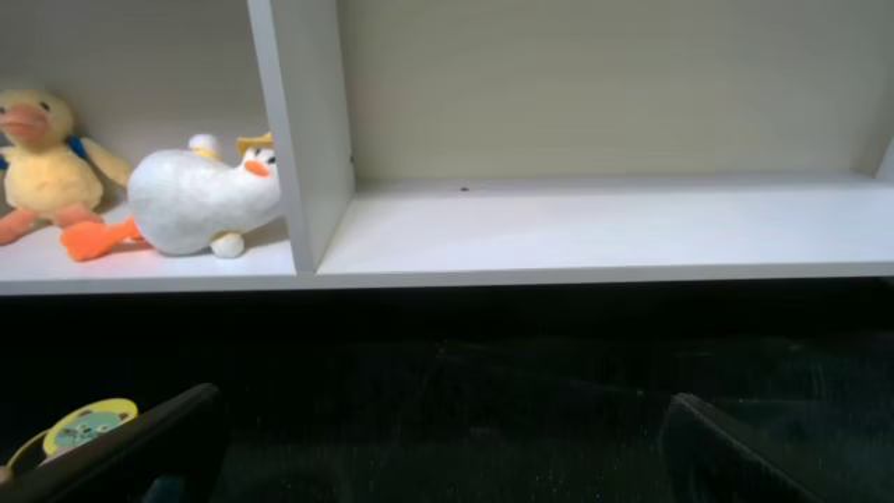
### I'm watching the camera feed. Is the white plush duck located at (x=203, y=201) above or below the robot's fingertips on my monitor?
Above.

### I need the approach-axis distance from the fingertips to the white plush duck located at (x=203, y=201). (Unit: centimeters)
Approximately 22.3 cm.

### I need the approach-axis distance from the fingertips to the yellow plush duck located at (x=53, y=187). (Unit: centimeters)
Approximately 28.4 cm.

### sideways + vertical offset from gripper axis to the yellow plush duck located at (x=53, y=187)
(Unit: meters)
Left: 0.335 m, then down: 0.057 m.

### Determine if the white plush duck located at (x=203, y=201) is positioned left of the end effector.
Yes.

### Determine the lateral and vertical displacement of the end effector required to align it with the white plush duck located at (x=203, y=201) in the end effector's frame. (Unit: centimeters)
Left: 17.4 cm, then down: 4.4 cm.

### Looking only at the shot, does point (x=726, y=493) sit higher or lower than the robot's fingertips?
Lower.

